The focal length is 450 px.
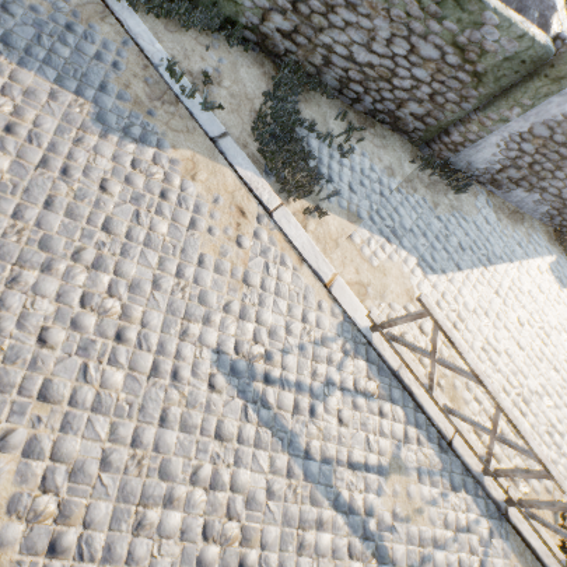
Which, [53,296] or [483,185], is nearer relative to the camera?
[53,296]

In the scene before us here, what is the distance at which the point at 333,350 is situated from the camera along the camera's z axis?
22.5ft

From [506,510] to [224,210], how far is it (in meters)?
6.46

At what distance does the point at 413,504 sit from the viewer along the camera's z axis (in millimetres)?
6852

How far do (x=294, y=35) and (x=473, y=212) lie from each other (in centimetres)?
564

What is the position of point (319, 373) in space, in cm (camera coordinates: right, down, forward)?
(49, 122, 659)

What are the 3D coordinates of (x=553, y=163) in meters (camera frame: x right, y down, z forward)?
(5.91, -2.70, 9.92)

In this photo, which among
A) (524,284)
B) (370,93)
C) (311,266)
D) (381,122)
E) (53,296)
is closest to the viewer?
(53,296)

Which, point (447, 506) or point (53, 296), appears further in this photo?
point (447, 506)

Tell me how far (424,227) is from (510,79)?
3096mm

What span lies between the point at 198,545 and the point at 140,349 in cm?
212

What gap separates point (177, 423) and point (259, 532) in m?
1.56

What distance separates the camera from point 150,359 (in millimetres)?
5287

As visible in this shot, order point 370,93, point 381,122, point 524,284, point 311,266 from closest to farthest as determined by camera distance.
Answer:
point 311,266, point 370,93, point 381,122, point 524,284

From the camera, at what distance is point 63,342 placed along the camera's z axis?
4803mm

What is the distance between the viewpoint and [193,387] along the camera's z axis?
18.0 ft

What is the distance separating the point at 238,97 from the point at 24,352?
511 centimetres

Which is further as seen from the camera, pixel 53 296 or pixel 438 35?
pixel 438 35

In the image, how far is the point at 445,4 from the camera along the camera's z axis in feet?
22.5

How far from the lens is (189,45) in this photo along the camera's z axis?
23.0 ft

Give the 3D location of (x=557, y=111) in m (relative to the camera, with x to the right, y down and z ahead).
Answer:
(5.28, -3.37, 8.61)

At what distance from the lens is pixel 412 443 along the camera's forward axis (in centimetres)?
718

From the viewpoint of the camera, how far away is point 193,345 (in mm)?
5636
